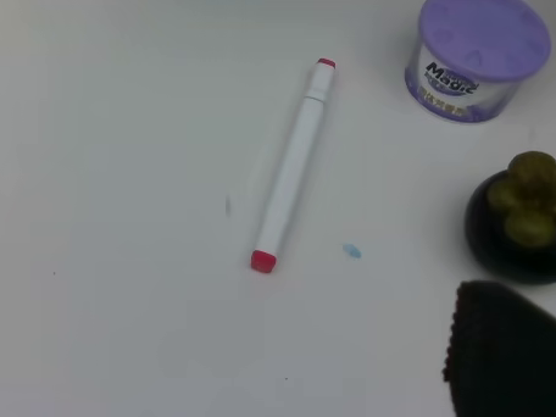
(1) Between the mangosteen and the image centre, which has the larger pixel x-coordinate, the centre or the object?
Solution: The object
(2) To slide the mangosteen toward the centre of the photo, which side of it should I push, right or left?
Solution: Right
